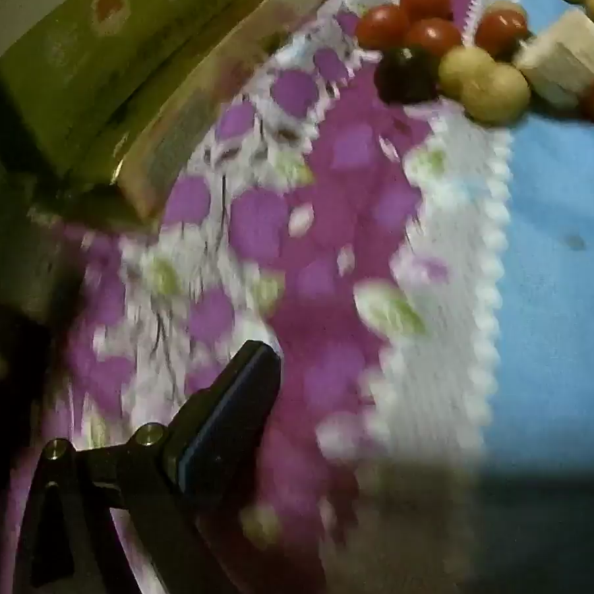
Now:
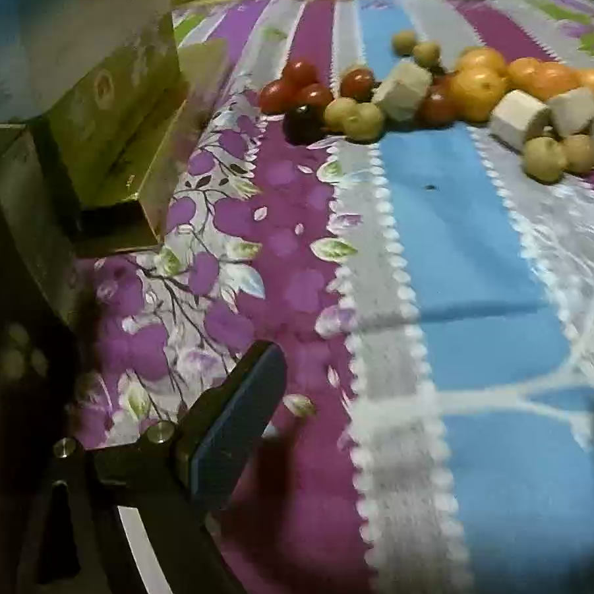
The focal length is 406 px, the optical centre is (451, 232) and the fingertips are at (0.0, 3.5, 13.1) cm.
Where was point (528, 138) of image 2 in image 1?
out of view
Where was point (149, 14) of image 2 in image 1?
out of view
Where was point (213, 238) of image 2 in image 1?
[218, 257]
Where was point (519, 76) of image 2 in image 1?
out of view
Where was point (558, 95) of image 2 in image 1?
out of view
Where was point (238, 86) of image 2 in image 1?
[336, 5]
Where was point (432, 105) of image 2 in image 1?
out of view
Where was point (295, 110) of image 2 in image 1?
[397, 53]
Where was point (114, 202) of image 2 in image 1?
[94, 175]
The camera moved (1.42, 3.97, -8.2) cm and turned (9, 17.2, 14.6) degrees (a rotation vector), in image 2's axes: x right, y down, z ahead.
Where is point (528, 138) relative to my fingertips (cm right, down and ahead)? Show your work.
In image 1: out of view, so can't triangulate
Estimated depth ≈ 23.5 cm
Right of the camera ≈ 4.6 cm
Down from the camera ≈ -5.7 cm
Offset = (right, down, depth) - fingertips = (4.6, -5.7, 23.5) - (0.0, 3.5, 13.1) = (4.6, -9.2, 10.4) cm
Between the fingers? no
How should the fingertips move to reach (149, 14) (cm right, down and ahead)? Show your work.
In image 1: out of view, so can't triangulate
Estimated depth ≈ 17.6 cm
Right of the camera ≈ -19.2 cm
Down from the camera ≈ -13.9 cm
Offset = (right, down, depth) - fingertips = (-19.2, -13.9, 17.6) - (0.0, 3.5, 13.1) = (-19.2, -17.4, 4.5) cm
Between the fingers? no
